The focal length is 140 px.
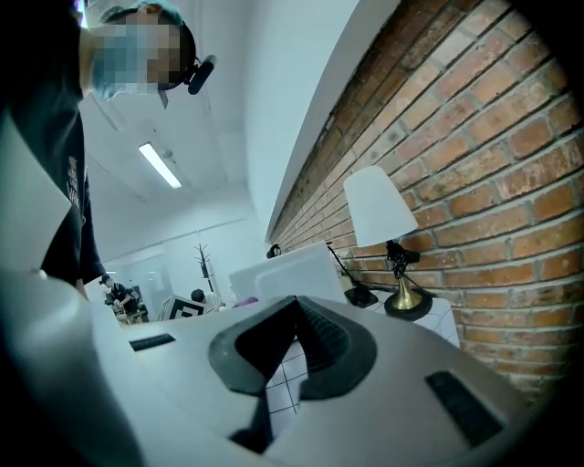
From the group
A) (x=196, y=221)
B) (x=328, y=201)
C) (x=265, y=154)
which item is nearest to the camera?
(x=328, y=201)

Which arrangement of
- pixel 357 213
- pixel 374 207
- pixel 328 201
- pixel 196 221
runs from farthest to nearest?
pixel 196 221 > pixel 328 201 > pixel 357 213 > pixel 374 207

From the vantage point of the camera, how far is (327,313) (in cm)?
7.7

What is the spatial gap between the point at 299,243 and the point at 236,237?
221.9 cm

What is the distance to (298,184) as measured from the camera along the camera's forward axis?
949 millimetres

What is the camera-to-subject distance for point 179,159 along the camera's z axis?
1.873 meters

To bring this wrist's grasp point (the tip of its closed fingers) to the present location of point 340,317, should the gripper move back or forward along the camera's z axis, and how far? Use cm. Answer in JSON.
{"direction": "back", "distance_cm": 3.7}

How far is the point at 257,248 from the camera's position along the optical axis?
309.0 centimetres

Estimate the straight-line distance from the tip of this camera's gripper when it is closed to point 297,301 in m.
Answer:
0.012

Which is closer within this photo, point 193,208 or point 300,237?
point 300,237

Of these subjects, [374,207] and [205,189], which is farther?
[205,189]

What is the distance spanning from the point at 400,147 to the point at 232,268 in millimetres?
3229

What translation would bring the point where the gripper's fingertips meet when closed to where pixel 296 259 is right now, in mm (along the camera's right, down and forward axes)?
(10, 33, 279)

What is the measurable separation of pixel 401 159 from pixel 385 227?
0.218 meters

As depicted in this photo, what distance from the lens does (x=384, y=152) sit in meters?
0.336

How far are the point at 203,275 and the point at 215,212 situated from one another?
1.484 metres

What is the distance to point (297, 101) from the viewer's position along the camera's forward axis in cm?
41.6

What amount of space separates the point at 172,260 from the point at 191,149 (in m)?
2.426

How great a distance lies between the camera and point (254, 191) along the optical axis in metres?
2.305

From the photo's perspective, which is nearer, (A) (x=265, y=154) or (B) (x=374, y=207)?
(B) (x=374, y=207)

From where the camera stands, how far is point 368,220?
289 mm

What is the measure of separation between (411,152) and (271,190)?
1.013 metres

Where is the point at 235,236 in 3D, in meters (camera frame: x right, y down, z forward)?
(-1.363, 0.168, 3.019)

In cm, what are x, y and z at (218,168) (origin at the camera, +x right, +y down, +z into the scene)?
(-160.0, -127.9, 252.6)

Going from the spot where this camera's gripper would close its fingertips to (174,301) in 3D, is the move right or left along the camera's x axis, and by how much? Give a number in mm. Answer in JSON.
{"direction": "left", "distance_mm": 188}

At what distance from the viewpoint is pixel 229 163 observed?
99.01 inches

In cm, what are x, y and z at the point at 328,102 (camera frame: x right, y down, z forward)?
(11.3, -43.5, 36.7)
